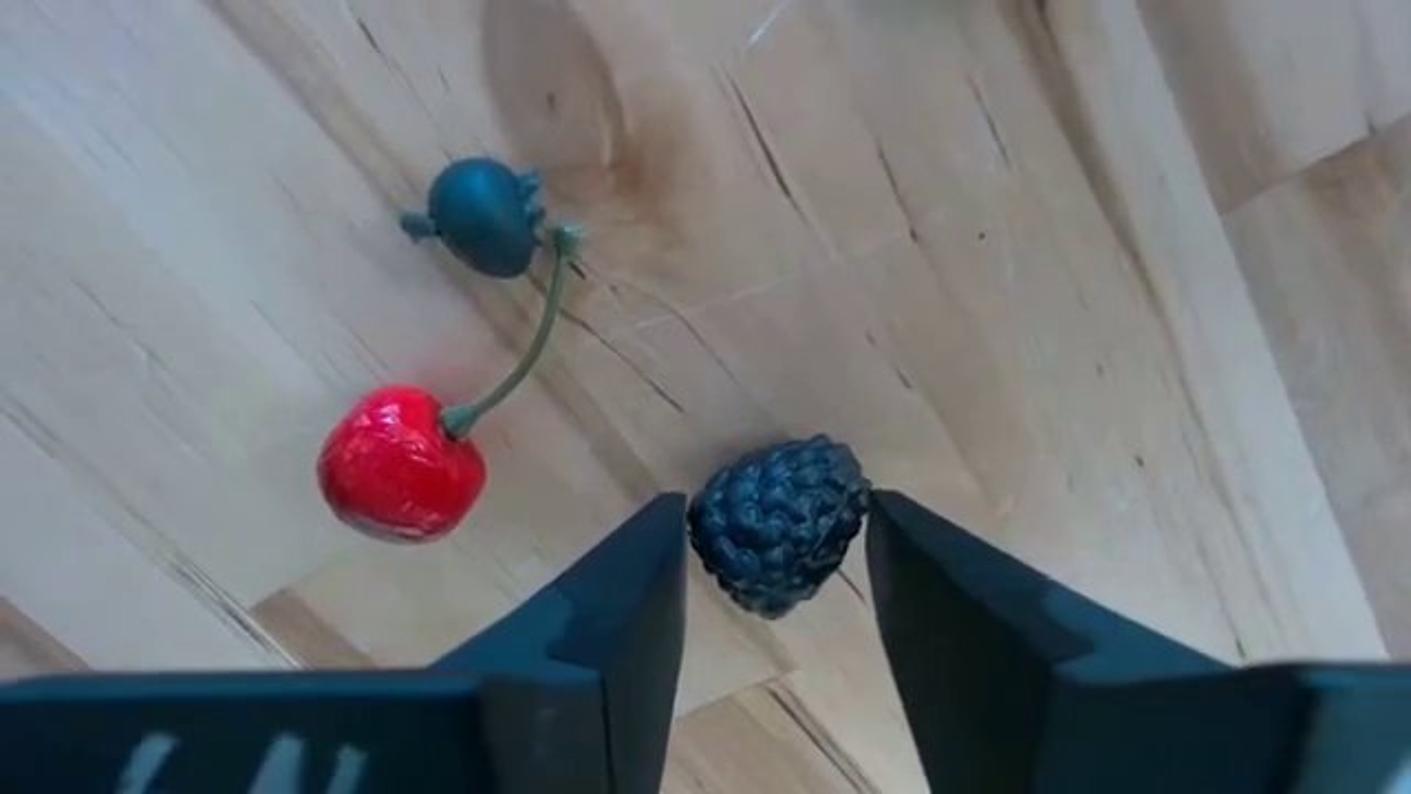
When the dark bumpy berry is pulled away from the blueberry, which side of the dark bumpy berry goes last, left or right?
Left.
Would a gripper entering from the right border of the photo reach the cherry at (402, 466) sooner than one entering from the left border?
No.
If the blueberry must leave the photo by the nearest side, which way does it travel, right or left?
Left.
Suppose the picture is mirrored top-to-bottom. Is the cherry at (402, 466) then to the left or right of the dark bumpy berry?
Left.
